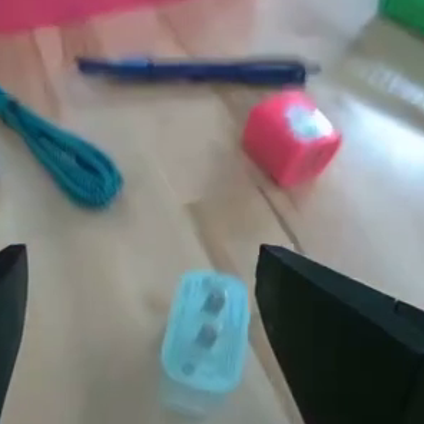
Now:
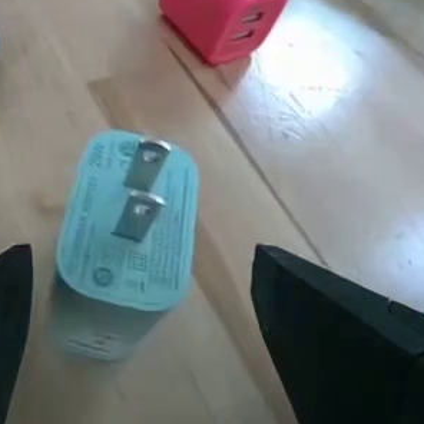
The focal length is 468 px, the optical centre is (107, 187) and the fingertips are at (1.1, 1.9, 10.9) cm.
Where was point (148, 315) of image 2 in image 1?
[214, 394]
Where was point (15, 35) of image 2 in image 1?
[134, 170]
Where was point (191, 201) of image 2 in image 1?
[245, 321]
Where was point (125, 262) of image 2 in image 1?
[201, 360]
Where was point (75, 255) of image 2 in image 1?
[172, 355]
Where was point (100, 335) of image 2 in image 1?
[187, 404]
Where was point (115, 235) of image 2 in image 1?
[195, 343]
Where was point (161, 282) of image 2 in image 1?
[222, 374]
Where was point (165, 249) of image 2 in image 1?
[226, 354]
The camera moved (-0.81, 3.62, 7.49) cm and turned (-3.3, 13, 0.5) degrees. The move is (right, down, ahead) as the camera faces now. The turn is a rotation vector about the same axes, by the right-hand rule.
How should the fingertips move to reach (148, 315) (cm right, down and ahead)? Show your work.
Same point in image 1: (214, 394)
Lens distortion: small
Without the rotation = (214, 394) rotated by (3.3, -13, -0.5) degrees = (106, 357)
Shift in x = 106 - 148 = -42 px
Pixels from centre = 106 - 107 = -1 px
Depth = (focal length * move right - pixels from centre * move ahead) / shift = (468 * (-0.81) - (-1) * 7.49) / (-42) = (-379.08 - (-7.49)) / (-42) = -371.59 / (-42) = 8.8 cm
Right of the camera = (x - centre x) * depth / focal length = (148 - 107) * 8.8 / 468 = 0.8 cm
Down from the camera = (y - centre y) * depth / focal length = (315 - 187) * 8.8 / 468 = 2.4 cm
From the fingertips = (right, down, depth) - fingertips = (0.8, 2.4, 8.8) - (1.1, 1.9, 10.9) = (-0.3, 0.5, -2.1) cm
Between the fingers? yes
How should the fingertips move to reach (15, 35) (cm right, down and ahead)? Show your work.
Same point in image 1: (134, 170)
Lens distortion: small
Without the rotation = (134, 170) rotated by (3.3, -13, -0.5) degrees = (27, 143)
Shift in y = 143 - 35 = 108 px
Pixels from centre = 143 - 187 = -44 px
Depth = (focal length * move down - pixels from centre * move ahead) / shift = (468 * 3.62 - (-44) * 7.49) / 108 = (1694.16 - (-329.56)) / 108 = 2023.72 / 108 = 18.7 cm
Right of the camera = (x - centre x) * depth / focal length = (15 - 107) * 18.7 / 468 = -3.7 cm
Down from the camera = (y - centre y) * depth / focal length = (35 - 187) * 18.7 / 468 = -6.1 cm
From the fingertips = (right, down, depth) - fingertips = (-3.7, -6.1, 18.7) - (1.1, 1.9, 10.9) = (-4.8, -8.0, 7.8) cm
Between the fingers? no
